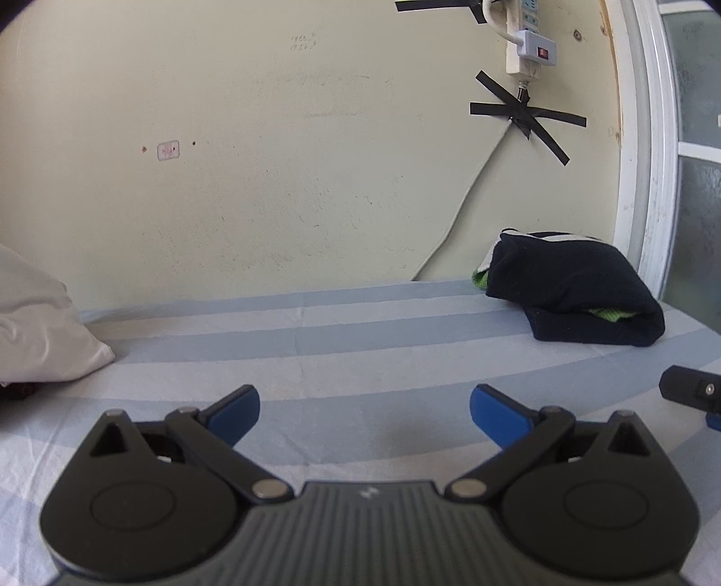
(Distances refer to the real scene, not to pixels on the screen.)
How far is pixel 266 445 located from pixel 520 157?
1.609ft

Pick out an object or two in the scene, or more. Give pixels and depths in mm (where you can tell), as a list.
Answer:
- cream wall (270, 180): 399 mm
- taped cable (523, 115)
- folded dark navy garment (572, 289): 270 mm
- white pillow (36, 324)
- power strip (525, 49): 308 mm
- striped bed sheet (315, 343): 304 mm

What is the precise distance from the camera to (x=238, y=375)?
26.0cm

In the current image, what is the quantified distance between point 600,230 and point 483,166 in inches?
10.83

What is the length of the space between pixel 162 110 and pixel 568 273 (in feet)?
1.714

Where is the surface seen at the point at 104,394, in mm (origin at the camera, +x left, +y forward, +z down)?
(233, 224, 71)

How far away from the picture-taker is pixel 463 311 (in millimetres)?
360

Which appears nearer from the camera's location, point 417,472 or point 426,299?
point 417,472

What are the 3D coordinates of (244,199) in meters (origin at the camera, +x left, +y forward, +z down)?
(0.162, 0.402, -0.148)

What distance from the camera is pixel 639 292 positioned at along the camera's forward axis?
0.248 m

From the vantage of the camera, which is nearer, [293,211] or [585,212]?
[293,211]

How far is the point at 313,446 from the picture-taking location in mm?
191

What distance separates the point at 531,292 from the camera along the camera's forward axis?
0.958 ft

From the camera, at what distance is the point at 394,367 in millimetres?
268

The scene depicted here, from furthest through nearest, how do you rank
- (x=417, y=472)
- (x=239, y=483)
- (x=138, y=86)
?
(x=138, y=86)
(x=417, y=472)
(x=239, y=483)

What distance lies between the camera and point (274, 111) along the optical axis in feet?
1.187

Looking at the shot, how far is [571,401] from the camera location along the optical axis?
209 mm
